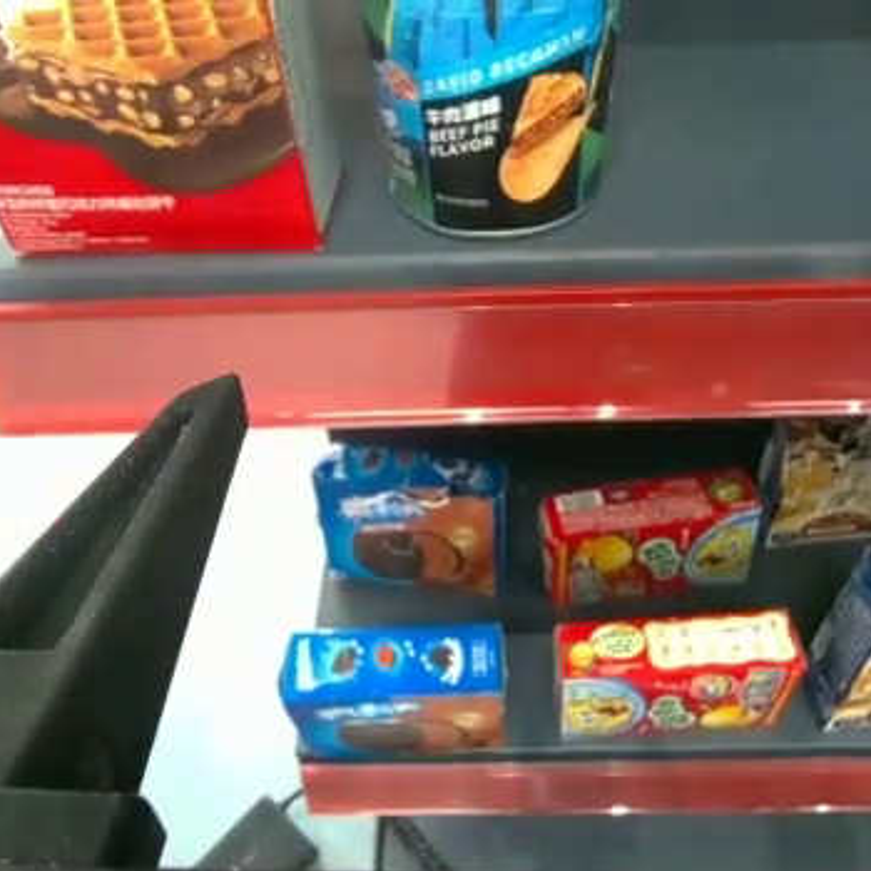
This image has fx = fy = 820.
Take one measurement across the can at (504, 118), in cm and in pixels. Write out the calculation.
Physical size ≈ 6.4 cm
Edge pixels: (381, 118), (605, 118)
Size in pixels = 605 − 381 = 224 px
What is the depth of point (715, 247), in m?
0.24
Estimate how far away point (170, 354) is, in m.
0.24
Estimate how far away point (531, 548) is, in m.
0.63
